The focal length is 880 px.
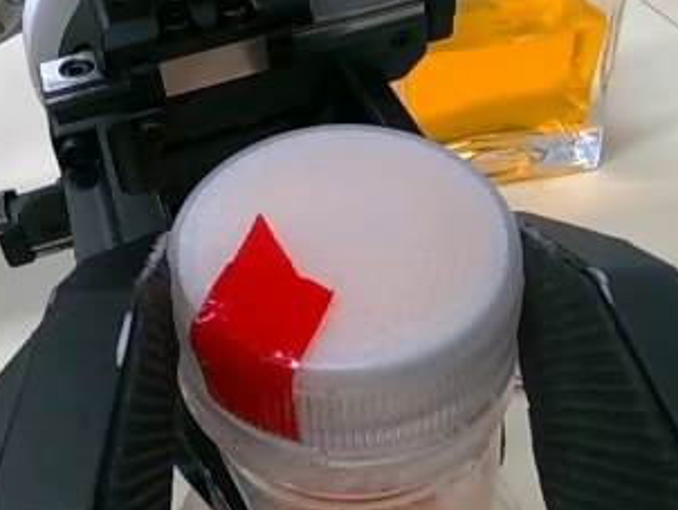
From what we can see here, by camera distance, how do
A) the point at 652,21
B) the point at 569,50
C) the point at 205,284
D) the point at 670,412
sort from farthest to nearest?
1. the point at 652,21
2. the point at 569,50
3. the point at 205,284
4. the point at 670,412

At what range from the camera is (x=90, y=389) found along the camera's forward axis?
67 millimetres

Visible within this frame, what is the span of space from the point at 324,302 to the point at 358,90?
0.218ft

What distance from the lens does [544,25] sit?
33.9cm

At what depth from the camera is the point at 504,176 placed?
38.3cm

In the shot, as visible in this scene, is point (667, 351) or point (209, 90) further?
point (209, 90)

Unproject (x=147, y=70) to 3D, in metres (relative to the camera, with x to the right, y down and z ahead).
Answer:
(-0.030, -0.029, 0.136)

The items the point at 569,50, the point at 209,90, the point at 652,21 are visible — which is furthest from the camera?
the point at 652,21

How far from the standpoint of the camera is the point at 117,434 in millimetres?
64

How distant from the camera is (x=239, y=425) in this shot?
87mm

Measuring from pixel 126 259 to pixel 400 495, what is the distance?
37mm

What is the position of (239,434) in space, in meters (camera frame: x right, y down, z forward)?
(-0.010, 0.018, 0.088)

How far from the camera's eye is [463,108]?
357mm

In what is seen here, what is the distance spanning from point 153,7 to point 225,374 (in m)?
0.07

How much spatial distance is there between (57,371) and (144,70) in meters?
0.08

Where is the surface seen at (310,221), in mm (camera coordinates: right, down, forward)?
(-3, -4, 92)

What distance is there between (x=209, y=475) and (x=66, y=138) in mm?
59

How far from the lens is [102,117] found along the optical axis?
13.8 centimetres

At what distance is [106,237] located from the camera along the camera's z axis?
140 mm

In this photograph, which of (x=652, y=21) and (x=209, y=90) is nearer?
(x=209, y=90)

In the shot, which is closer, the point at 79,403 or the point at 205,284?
the point at 79,403

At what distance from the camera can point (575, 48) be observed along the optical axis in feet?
1.14
